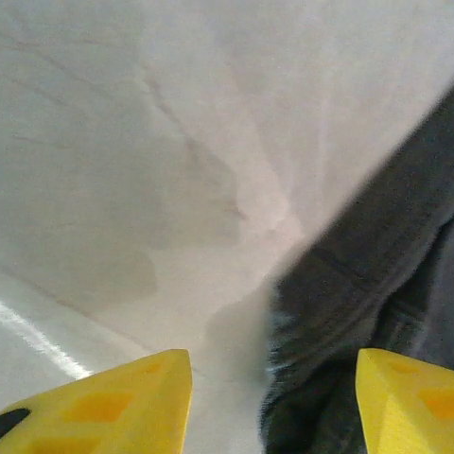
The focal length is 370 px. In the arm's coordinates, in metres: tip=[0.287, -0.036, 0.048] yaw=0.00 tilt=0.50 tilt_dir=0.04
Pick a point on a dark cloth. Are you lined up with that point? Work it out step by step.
Dark cloth: at (447, 265)
Going straight down, the gripper lands at: (225, 303)
Error right in the image ≈ 0.088 m
Error up in the image ≈ -0.004 m
Image right, in the arm's axes = (cos(yaw), sin(yaw)) = (cos(0.00), sin(0.00)) = (1.000, 0.000)
Image up, in the arm's axes = (-sin(yaw), cos(yaw)) = (0.000, 1.000)
Move = error right × image right + error up × image up = 0.088 × (1.000, 0.000) + (-0.004) × (0.000, 1.000) = (0.088, -0.004) m
Target = tip + move = (0.287, -0.036) + (0.088, -0.004) = (0.375, -0.040) m
Distance to move = √(0.088² + (-0.004)²) = 0.088 m
Lined up (within 0.02 m)? 0.088 ≥ 0.02, so no
